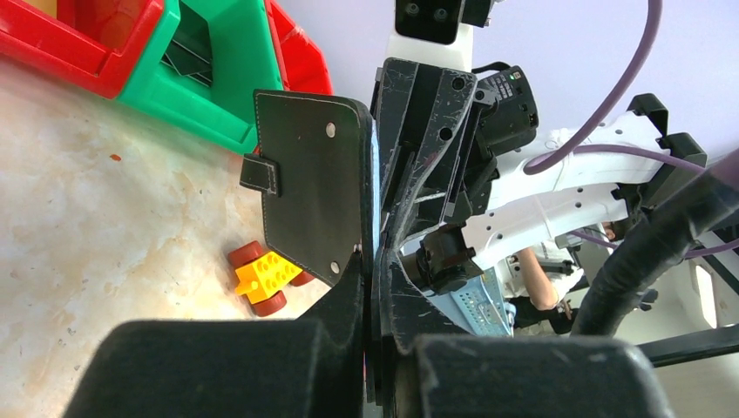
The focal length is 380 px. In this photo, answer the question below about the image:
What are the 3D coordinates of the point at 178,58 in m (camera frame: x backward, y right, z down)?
(-0.339, -0.180, -0.137)

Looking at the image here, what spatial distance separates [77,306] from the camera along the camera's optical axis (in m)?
0.20

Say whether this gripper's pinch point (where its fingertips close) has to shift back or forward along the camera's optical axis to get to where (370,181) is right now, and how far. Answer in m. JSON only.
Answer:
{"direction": "back", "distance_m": 0.025}

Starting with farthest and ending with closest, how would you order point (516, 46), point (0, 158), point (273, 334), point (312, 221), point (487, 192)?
point (516, 46) > point (487, 192) > point (0, 158) > point (312, 221) > point (273, 334)

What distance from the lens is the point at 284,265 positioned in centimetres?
33.8

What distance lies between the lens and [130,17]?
0.24m

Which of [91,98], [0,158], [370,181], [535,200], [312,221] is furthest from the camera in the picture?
[535,200]

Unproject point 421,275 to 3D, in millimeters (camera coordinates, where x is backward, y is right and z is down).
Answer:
(-558, 67, 99)

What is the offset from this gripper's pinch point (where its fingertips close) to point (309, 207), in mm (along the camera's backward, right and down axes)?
(-4, -27, -20)

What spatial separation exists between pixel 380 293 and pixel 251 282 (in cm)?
23.0

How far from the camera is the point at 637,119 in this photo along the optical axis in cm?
39.5

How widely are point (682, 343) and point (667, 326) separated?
479mm

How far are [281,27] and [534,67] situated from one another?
0.47 meters

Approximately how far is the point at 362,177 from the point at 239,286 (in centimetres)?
22.3

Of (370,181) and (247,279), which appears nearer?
(370,181)

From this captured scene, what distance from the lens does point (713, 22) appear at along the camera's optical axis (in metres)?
0.60

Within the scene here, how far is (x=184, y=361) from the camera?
0.106 feet

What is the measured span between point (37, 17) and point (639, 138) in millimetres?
488

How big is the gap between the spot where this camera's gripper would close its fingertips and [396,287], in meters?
0.05

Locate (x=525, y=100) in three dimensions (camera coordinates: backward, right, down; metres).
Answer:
(-0.300, 0.120, -0.087)

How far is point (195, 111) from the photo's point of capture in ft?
0.95

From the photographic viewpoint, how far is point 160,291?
9.97 inches

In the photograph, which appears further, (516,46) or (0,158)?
(516,46)

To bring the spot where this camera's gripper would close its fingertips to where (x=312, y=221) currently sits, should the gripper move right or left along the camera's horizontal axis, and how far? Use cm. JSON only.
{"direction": "left", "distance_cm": 2.6}

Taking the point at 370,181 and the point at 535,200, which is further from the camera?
the point at 535,200

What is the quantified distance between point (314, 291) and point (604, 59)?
2.122 feet

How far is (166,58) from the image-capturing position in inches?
13.04
